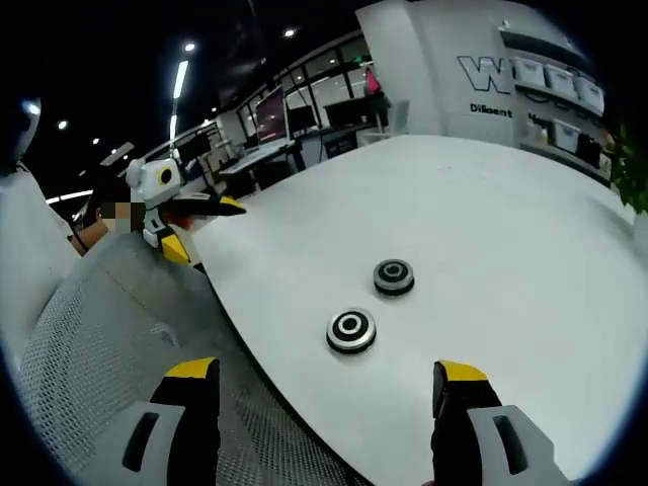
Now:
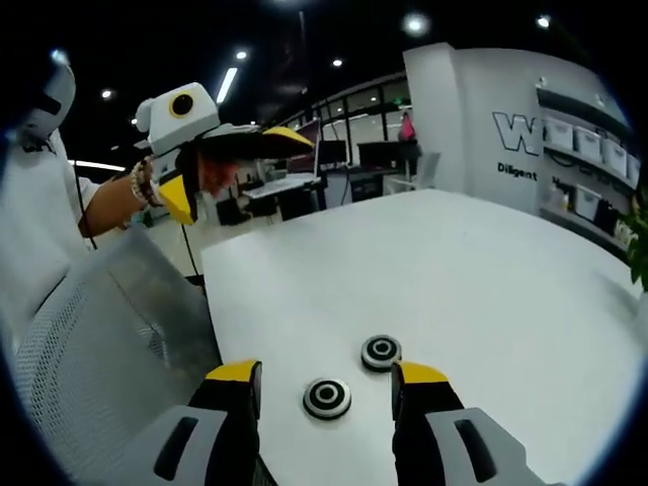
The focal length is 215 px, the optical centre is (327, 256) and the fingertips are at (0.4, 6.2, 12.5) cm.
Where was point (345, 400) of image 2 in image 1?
[370, 328]
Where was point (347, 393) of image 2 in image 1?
[371, 320]
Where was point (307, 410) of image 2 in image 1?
[332, 346]
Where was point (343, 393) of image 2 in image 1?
[367, 321]
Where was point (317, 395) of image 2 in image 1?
[340, 327]
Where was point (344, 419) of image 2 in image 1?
[372, 349]
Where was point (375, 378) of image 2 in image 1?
[391, 302]
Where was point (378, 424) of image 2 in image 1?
[407, 352]
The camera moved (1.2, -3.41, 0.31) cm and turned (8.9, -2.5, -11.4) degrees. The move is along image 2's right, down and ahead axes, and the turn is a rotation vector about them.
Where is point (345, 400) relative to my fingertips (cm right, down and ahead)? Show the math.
Match in image 1: (370, 328)
Lens distortion: too large to triangulate
Depth by eye ≈ 15.8 cm
Right of the camera ≈ 1.6 cm
Down from the camera ≈ 12.7 cm
Offset = (right, down, depth) - fingertips = (1.6, 12.7, 15.8) - (0.4, 6.2, 12.5) = (1.2, 6.5, 3.3) cm
Between the fingers? no
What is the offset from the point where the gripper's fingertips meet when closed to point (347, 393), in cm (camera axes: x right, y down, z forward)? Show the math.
Match in image 1: (371, 320)
Lens distortion: too large to triangulate
Depth by eye ≈ 16.4 cm
Right of the camera ≈ 1.9 cm
Down from the camera ≈ 12.3 cm
Offset = (right, down, depth) - fingertips = (1.9, 12.3, 16.4) - (0.4, 6.2, 12.5) = (1.5, 6.1, 3.9) cm
Between the fingers? no
